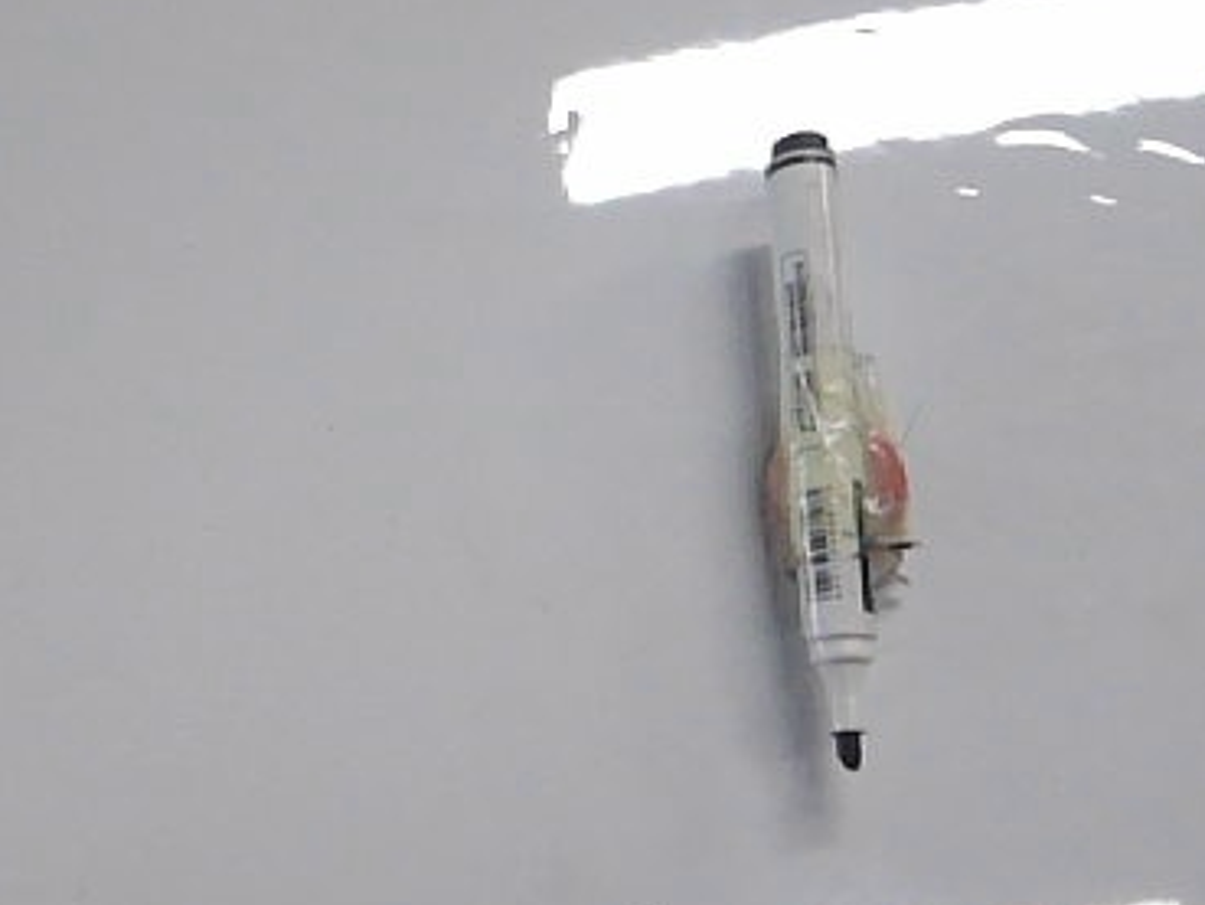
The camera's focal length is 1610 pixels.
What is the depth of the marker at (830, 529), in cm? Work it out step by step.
Actual size ≈ 13.6 cm
Endpoints: (809, 131), (843, 764)
Apparent size = √((843 - 809)² + (764 - 131)²) = 634 px
Distance from the camera = focal length × actual size / apparent size = 1610 × 13.6 / 634 = 34.5 cm
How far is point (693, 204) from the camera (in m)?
0.372
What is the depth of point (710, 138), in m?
0.376
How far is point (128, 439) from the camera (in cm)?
35.9
